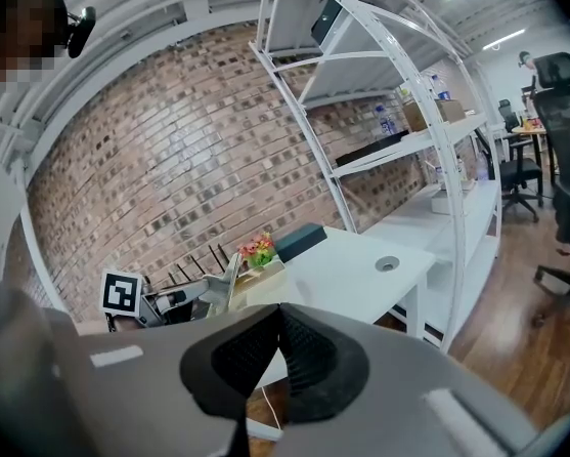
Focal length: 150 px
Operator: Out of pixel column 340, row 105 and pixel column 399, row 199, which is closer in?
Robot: pixel column 340, row 105
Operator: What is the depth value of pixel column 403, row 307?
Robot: 683 mm
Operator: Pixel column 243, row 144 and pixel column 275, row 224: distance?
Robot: 439 mm
